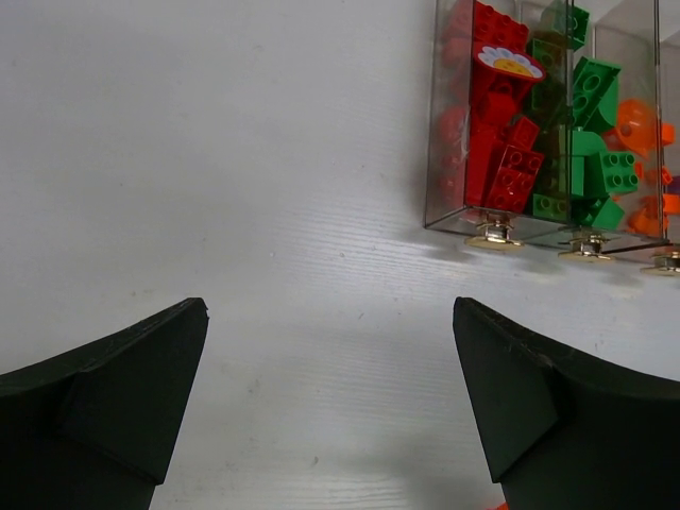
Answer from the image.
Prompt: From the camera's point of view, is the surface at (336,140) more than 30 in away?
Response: No.

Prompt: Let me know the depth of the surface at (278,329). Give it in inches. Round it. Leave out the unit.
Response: 11

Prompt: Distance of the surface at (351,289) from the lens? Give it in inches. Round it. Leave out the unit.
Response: 12

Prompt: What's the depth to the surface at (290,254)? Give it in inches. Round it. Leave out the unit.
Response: 11

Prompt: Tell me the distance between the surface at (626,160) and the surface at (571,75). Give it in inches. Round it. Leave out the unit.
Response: 3

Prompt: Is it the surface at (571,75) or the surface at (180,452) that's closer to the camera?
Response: surface at (180,452)

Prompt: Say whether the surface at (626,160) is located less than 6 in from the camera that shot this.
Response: No.

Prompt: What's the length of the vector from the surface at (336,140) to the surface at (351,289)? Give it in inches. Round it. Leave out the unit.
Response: 4

